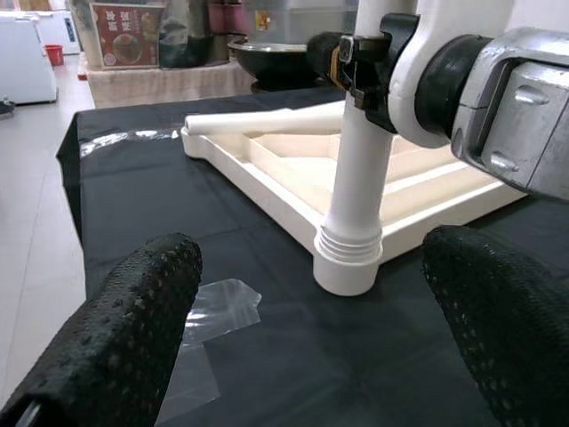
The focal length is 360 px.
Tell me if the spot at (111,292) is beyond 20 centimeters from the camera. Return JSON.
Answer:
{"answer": false}
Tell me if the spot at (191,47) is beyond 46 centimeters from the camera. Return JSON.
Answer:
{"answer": true}
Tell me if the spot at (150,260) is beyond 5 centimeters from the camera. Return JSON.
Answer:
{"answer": true}
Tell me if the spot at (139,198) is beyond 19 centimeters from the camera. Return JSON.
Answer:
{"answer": true}
